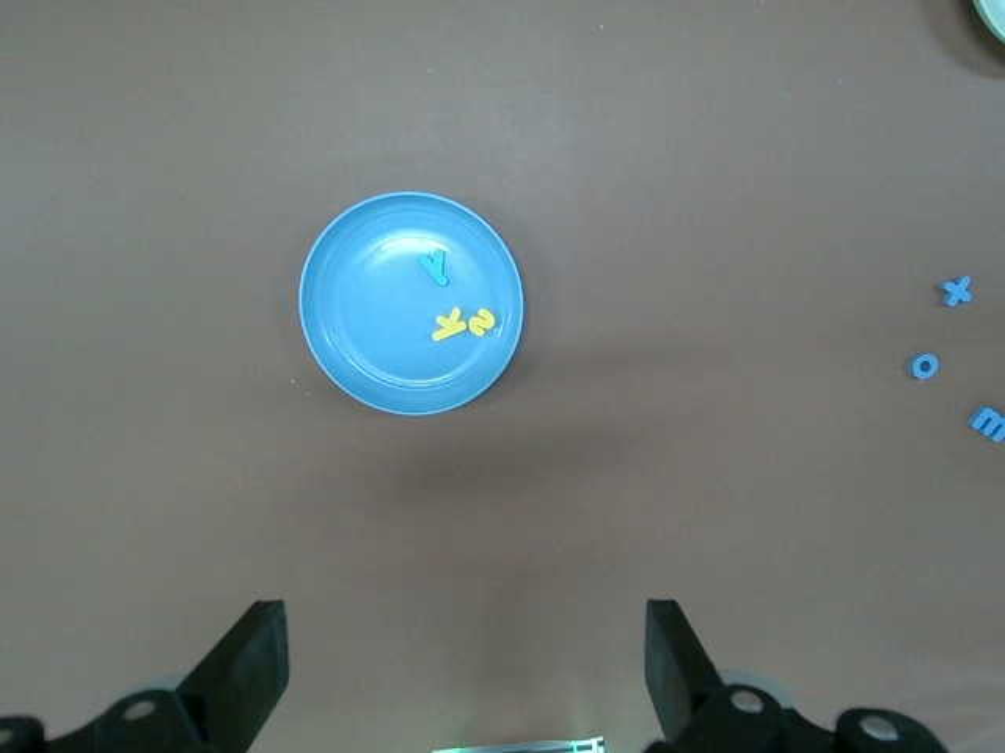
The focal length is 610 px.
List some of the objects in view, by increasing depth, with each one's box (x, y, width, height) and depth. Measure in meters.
- blue letter: [419, 249, 30, 38], 0.546 m
- blue plate: [300, 191, 223, 225], 0.554 m
- blue letter: [911, 353, 28, 28], 0.586 m

